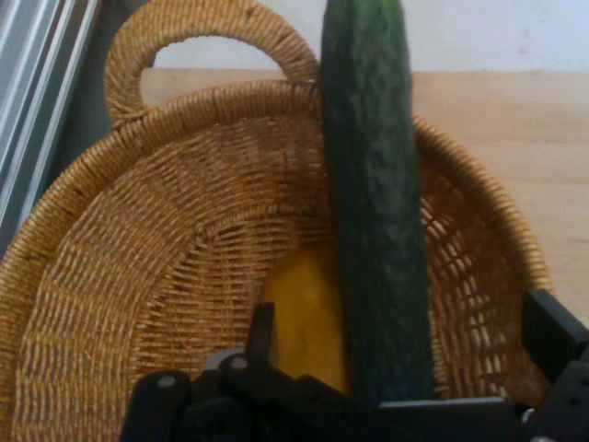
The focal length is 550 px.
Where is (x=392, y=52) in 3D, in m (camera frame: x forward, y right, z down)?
(0.202, 0.035, -0.061)

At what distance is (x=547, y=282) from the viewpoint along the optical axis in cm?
21.8

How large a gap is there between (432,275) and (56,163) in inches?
15.12

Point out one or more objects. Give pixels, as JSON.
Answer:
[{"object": "cucumber", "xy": [373, 184]}]

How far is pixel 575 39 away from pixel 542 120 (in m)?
0.066

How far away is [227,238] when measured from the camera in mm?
322

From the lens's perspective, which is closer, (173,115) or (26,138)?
(173,115)

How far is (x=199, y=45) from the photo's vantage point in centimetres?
39.0

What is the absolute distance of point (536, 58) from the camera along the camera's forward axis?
34.1cm

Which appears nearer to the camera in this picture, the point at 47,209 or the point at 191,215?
the point at 47,209

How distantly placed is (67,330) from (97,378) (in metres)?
0.031

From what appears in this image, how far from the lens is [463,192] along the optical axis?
0.808 feet

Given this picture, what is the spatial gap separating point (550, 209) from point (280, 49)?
0.165 metres

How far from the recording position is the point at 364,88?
202 millimetres

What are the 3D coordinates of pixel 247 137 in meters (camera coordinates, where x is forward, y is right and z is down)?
(0.302, -0.026, -0.045)

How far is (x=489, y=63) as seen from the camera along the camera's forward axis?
0.346 metres

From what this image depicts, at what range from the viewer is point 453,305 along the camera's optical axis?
0.890 feet

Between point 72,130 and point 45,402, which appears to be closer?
point 45,402
